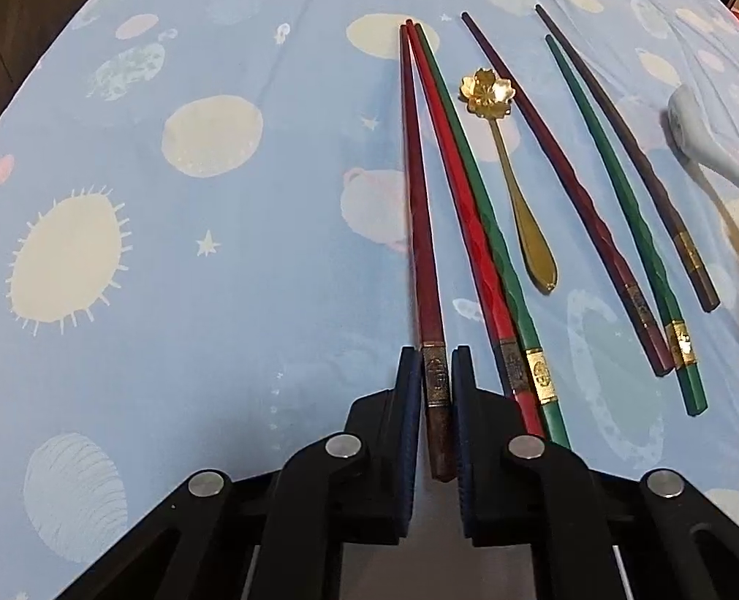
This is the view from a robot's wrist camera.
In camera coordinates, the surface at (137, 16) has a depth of 232 millimeters.
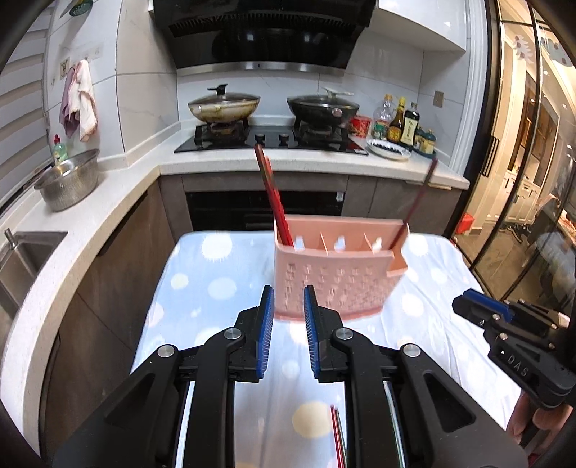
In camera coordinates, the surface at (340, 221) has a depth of 283 millimeters.
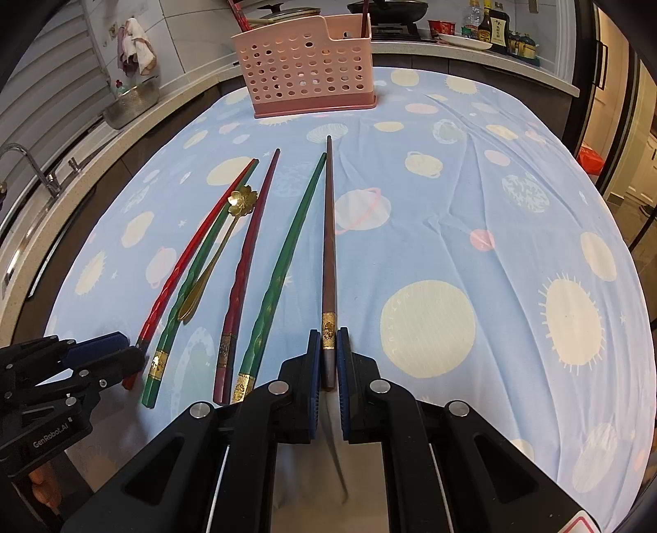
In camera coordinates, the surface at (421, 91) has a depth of 323 millimeters.
